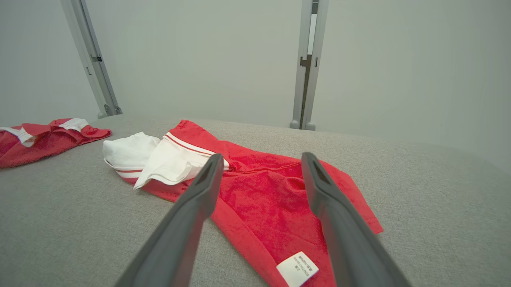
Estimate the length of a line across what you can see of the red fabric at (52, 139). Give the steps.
True span ~ 6.4 cm
Endpoints: (48, 124), (56, 154)
Span in pixels = sqrt((56 - 48)**2 + (154 - 124)**2) = 31 px
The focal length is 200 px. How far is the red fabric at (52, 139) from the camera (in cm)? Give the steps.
Depth = focal length * true span / span in pixels = 200 * 6.4 / 31 = 41.3 cm
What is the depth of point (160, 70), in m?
0.928
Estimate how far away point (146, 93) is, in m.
1.010
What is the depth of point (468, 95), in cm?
65.7
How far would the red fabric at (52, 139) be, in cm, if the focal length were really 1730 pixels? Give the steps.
Depth = focal length * true span / span in pixels = 1730 * 6.4 / 31 = 357.2 cm
